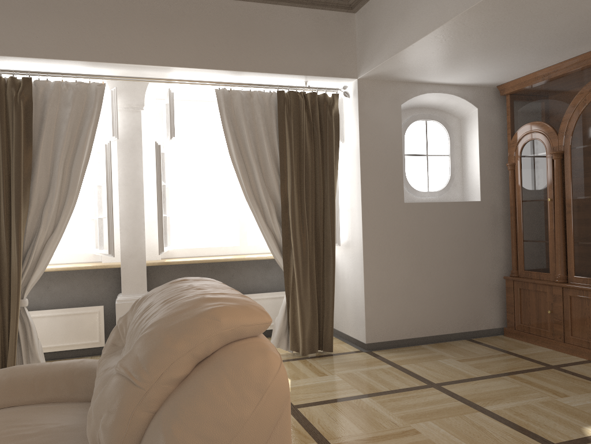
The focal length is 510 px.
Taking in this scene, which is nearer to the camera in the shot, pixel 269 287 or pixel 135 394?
pixel 135 394

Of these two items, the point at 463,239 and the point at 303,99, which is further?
the point at 463,239

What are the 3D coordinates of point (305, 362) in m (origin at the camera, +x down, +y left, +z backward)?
(1.11, -0.07, -4.03)

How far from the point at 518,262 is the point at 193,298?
3.84 meters

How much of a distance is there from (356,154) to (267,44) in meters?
1.16

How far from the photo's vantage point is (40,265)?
146 inches

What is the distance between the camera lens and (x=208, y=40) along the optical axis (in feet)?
12.9

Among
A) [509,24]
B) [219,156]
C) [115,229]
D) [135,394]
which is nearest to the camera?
[135,394]

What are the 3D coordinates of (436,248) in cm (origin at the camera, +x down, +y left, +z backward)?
(24, -125, -456)

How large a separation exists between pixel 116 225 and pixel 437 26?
309 centimetres

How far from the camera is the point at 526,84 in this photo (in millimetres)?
4396

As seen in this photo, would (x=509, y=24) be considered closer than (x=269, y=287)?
Yes

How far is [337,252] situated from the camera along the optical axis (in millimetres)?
4842

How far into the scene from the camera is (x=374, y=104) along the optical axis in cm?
438

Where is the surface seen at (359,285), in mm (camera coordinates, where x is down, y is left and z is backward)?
(546, -551, -4424)

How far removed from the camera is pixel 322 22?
4.23m

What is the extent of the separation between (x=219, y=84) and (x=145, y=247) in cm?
148

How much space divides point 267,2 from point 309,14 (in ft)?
1.20

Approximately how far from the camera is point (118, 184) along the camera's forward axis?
13.8ft

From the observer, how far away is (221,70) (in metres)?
3.98

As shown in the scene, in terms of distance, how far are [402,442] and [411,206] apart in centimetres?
235

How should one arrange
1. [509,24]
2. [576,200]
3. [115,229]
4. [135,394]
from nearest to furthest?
1. [135,394]
2. [509,24]
3. [576,200]
4. [115,229]

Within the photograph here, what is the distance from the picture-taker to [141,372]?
1292mm
